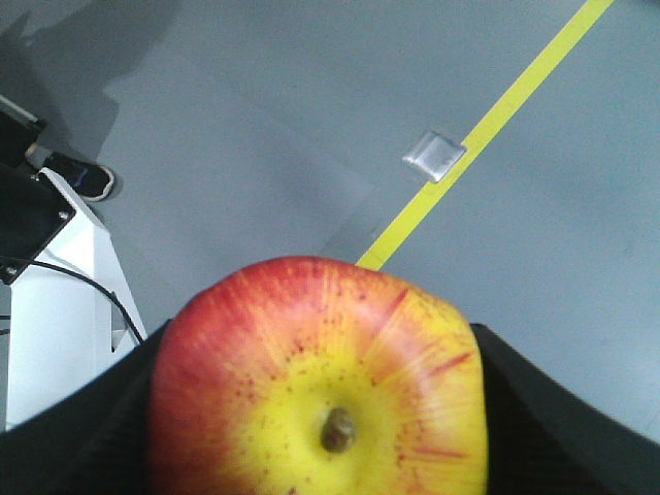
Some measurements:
Q: Checking: how far is pixel (x=537, y=222) from my camera right now? I need it in mm. Reply in plain English.
A: Measured from the camera, pixel (x=537, y=222) is 1118 millimeters away.
Q: Distance, pixel (x=387, y=184) to the apple at (x=319, y=381)? I need it in mm. Reply in plain English.
A: Measured in 3D, the distance from pixel (x=387, y=184) to the apple at (x=319, y=381) is 1199 millimeters.
Q: Give the depth of the apple at (x=319, y=381) relative to the camera. I need it in mm. Reply in plain English.
A: Measured from the camera, the apple at (x=319, y=381) is 92 millimeters away.
Q: Which is the far one, pixel (x=277, y=461) or pixel (x=68, y=40)? Reply in plain English.
A: Of pixel (x=277, y=461) and pixel (x=68, y=40), the one sitting further away is pixel (x=68, y=40).
Q: Estimate the real-world distance between pixel (x=386, y=443) and pixel (x=548, y=154). I need it in mm. Reply in plain English.
A: Pixel (x=548, y=154) lies at a distance from pixel (x=386, y=443) of about 1216 millimeters.
Q: Give the depth of pixel (x=548, y=154) relative to the camera. I need it in mm. Reply in plain English.
A: From where the picture was taken, pixel (x=548, y=154) is about 1180 millimeters away.
Q: Estimate depth: pixel (x=428, y=63). I need it in mm. Reply in plain English.
A: Seen from the camera, pixel (x=428, y=63) lies at a depth of 1399 millimeters.
Q: Pixel (x=387, y=184) and pixel (x=386, y=443): which of them is farther from the lens? Reply in plain English.
A: From the camera's viewpoint, the farther of pixel (x=387, y=184) and pixel (x=386, y=443) is pixel (x=387, y=184).
